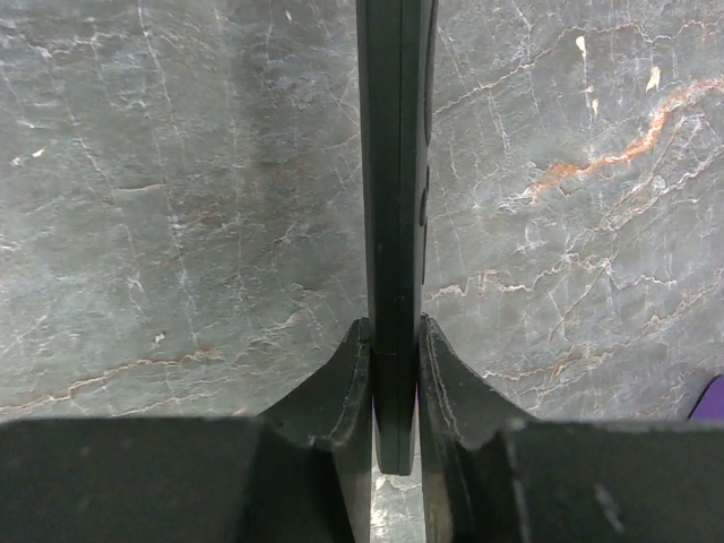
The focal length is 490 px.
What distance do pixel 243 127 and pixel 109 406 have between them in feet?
0.28

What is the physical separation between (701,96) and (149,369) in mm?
260

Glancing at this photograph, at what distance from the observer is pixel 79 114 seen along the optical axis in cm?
12.4

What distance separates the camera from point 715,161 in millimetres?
235

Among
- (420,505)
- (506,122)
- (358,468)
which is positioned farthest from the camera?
(420,505)

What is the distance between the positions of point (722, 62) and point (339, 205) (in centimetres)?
20.8

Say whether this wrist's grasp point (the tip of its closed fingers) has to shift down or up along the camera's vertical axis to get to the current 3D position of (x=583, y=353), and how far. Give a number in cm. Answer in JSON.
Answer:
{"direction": "down", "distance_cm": 2.1}

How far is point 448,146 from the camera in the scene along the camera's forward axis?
0.17 m

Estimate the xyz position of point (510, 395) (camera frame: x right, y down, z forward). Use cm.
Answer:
(6.5, 5.4, 20.7)

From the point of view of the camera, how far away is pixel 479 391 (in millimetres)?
87

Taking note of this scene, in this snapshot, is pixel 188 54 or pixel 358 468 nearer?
pixel 358 468

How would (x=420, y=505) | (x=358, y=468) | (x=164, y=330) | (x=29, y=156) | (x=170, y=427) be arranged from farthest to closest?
(x=420, y=505), (x=164, y=330), (x=29, y=156), (x=358, y=468), (x=170, y=427)

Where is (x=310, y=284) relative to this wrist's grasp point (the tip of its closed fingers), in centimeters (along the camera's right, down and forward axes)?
(-2.7, -1.3, 0.9)

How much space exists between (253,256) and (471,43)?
0.10 m

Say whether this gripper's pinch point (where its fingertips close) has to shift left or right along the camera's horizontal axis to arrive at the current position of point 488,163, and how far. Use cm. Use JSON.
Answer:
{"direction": "right", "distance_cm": 3.6}

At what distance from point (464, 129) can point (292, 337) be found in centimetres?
9.2

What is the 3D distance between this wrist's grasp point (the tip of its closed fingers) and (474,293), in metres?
0.05

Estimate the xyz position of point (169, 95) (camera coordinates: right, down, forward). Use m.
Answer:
(-0.050, -0.046, 0.131)

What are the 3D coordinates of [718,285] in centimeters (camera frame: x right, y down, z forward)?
(20.3, 0.8, 26.0)

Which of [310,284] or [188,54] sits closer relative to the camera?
[188,54]

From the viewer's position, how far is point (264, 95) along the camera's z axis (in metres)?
0.14

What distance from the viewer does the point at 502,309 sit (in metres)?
0.20

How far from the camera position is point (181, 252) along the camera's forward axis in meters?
0.14

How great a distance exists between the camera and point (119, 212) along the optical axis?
0.13m

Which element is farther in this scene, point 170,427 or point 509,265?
point 509,265

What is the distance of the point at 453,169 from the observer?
17.1cm

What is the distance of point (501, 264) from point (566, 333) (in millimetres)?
54
